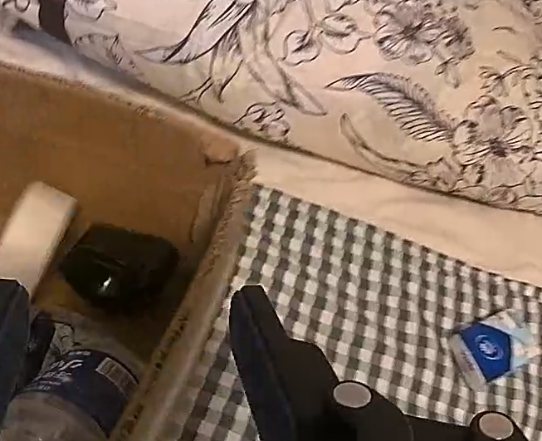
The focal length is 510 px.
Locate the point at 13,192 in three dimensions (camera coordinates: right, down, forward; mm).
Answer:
(-192, -19, 350)

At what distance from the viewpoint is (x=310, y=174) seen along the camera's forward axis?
504 millimetres

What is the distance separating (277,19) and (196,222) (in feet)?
0.769

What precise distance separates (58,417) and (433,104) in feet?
1.357

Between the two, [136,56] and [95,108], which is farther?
[136,56]

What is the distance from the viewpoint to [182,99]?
488 millimetres

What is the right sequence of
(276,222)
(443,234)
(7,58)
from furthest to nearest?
(7,58) > (443,234) > (276,222)

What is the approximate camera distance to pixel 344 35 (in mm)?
453

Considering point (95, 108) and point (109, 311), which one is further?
point (109, 311)

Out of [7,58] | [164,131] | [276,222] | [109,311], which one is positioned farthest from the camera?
[7,58]

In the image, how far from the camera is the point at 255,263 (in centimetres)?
41.1

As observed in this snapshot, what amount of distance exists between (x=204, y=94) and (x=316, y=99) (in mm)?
106

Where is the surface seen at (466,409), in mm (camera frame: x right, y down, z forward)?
(163, 149, 371)

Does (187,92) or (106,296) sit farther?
(187,92)

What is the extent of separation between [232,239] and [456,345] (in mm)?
248

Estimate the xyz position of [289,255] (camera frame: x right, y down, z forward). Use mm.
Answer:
(16, 29, 426)

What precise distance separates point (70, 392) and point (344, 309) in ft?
0.793

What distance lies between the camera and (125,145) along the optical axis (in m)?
0.290

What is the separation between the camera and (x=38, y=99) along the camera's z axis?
283 millimetres

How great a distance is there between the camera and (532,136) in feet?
1.586

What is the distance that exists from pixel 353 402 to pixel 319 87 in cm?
40.5

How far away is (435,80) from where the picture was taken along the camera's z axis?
468 mm

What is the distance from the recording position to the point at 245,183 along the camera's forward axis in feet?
0.846
